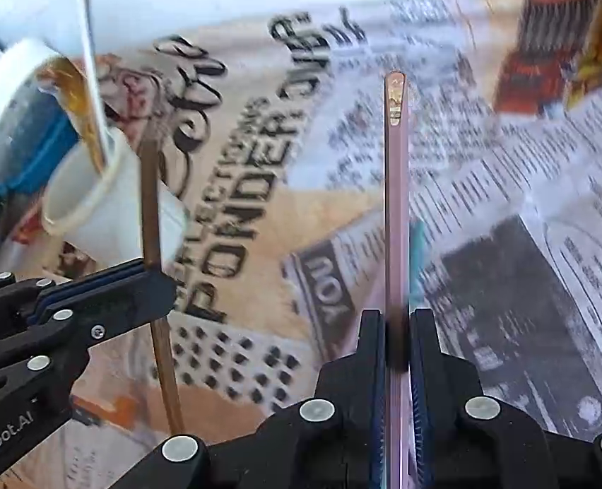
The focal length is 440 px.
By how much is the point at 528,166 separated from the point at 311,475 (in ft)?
0.810

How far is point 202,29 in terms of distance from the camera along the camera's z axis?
15.68 inches

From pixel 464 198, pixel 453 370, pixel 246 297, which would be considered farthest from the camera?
pixel 246 297

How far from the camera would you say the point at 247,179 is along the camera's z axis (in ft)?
1.158

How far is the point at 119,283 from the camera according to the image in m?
0.149

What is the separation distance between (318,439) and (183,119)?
426mm

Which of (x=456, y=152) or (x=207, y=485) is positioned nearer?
(x=207, y=485)

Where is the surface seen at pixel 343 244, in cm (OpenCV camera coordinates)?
(2.7, 0.0, 28.3)

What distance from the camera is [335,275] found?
0.273 meters

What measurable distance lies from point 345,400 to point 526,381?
15.4cm

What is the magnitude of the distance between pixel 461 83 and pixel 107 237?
29.3 centimetres

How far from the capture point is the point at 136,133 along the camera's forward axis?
0.477 meters

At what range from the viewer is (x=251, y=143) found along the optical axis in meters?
0.374

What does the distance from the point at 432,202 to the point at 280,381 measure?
0.148m

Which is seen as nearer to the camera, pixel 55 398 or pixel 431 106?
pixel 55 398

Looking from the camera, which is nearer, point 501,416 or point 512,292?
point 501,416

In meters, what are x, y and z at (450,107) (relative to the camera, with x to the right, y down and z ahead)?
(0.110, -0.104, 0.303)

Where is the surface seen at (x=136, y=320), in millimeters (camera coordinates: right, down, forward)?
(-61, 28, 150)

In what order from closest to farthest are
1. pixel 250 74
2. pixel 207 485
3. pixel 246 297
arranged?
pixel 207 485 < pixel 246 297 < pixel 250 74

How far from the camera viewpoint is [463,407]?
0.250ft

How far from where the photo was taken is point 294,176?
1.087 ft

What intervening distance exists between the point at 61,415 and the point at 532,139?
0.295 metres

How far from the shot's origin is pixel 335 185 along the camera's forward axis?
310mm
